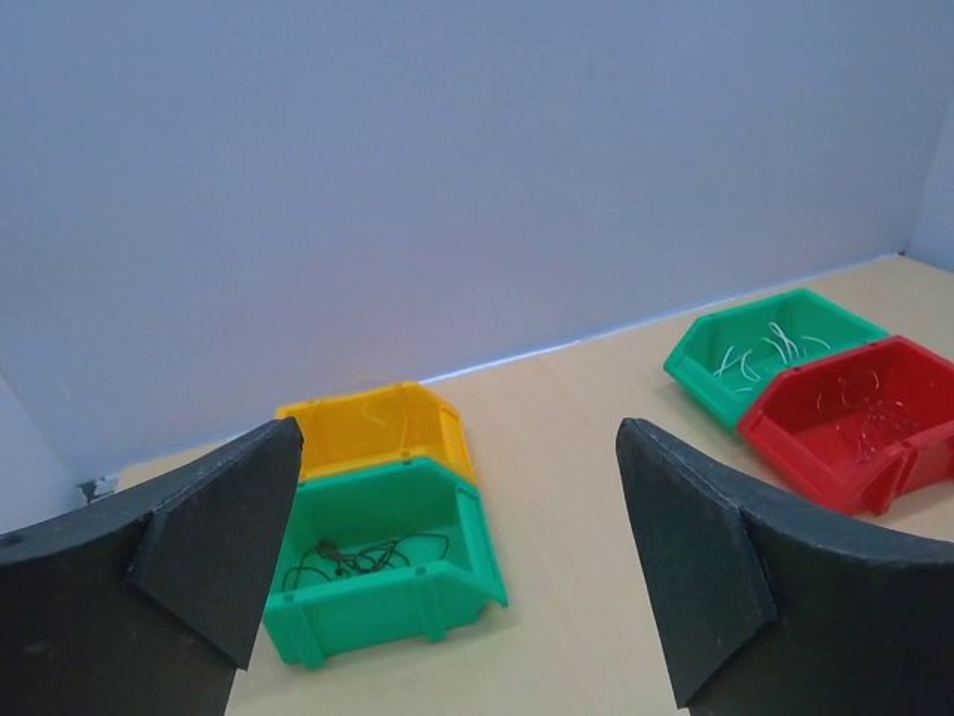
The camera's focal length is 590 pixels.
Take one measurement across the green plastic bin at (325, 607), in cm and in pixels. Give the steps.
Physical size ~ 12.9 cm
Edge pixels: (355, 472), (392, 640)
Apparent size = sqrt((392 - 355)**2 + (640 - 472)**2) = 172 px
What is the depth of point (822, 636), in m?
0.064
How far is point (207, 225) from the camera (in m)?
0.568
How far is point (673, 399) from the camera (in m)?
0.639
